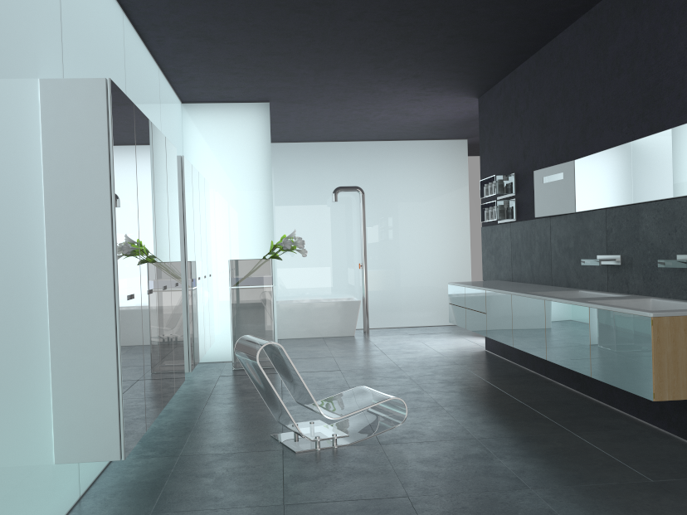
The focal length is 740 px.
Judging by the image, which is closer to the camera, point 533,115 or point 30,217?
point 30,217

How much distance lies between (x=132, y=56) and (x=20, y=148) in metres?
3.48

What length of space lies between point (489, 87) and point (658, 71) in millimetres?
4581

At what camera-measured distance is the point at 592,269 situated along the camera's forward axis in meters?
7.13

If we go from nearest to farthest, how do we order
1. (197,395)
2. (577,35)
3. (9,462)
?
1. (9,462)
2. (577,35)
3. (197,395)

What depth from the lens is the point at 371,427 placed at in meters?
6.06

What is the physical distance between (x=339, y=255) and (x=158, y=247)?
9074mm

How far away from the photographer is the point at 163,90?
29.6 ft

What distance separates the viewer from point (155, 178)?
18.8 feet

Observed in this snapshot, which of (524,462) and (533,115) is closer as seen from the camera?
(524,462)

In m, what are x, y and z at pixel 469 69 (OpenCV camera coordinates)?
(1.58, -2.36, 9.25)

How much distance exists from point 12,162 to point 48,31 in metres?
1.12

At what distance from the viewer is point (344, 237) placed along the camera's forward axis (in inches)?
580

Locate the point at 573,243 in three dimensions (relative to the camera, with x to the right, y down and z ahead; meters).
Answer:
(2.38, -0.15, 7.58)

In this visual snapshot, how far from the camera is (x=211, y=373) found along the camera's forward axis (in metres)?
9.70

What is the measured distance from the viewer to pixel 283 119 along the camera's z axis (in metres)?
12.3

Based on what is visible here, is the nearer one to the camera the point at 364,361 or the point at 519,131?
the point at 519,131

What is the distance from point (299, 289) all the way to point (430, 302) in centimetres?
265

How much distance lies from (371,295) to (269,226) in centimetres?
449

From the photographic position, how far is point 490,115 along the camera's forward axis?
1044cm

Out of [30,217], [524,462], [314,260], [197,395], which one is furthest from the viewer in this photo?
[314,260]

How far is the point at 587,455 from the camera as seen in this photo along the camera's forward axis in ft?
17.3

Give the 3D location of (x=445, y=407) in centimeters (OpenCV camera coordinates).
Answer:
(99, 145, 709)
